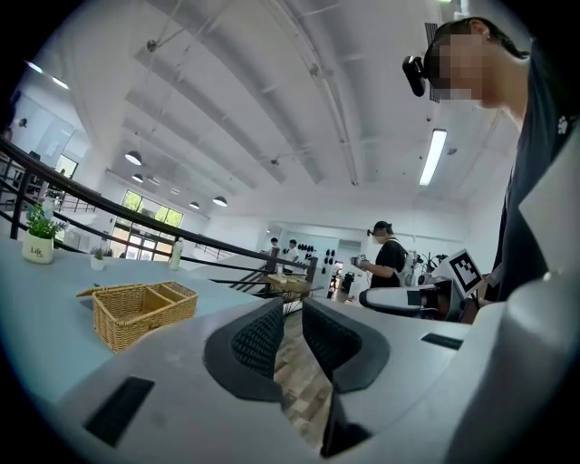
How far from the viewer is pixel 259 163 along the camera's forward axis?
3897 millimetres

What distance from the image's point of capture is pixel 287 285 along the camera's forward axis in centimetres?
174.6

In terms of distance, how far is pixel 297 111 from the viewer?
220.3 cm

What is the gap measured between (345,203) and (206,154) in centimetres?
462.1

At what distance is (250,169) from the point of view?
4.444 metres

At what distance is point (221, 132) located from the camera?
3028 millimetres

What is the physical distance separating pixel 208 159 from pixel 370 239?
5593mm

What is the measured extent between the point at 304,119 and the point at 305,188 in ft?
7.462

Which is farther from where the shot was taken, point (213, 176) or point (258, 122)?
point (213, 176)

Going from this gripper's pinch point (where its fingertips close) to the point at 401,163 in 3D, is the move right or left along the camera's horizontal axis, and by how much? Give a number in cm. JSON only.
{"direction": "right", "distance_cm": 238.8}

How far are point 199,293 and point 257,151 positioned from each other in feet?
13.747

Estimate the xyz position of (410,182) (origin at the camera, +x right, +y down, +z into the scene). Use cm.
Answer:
(294.4, -122.4, 271.7)

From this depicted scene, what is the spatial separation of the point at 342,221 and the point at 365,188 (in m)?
1.195

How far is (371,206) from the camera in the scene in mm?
3256

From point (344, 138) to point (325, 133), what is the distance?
54.5 cm

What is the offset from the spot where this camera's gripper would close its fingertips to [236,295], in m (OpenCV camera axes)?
(-0.351, 0.340, 0.646)

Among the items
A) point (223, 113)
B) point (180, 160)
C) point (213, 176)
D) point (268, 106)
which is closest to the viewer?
point (268, 106)

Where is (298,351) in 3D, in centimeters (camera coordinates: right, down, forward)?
(7.3, 145.3, 134.8)

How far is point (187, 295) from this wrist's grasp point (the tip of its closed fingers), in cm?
46.8

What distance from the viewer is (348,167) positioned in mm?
2912

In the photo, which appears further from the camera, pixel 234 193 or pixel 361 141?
pixel 234 193

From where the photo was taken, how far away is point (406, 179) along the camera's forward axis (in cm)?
270.1

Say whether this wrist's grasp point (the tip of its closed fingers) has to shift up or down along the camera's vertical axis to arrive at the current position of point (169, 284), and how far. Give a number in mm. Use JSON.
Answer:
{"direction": "down", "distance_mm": 127}

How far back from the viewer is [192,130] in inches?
116.97

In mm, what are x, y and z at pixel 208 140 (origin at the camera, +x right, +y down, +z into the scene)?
(-2550, -2763, 3361)

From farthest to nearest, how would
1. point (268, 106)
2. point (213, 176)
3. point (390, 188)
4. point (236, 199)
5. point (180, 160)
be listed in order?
point (236, 199)
point (213, 176)
point (180, 160)
point (390, 188)
point (268, 106)

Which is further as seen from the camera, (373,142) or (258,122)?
(258,122)
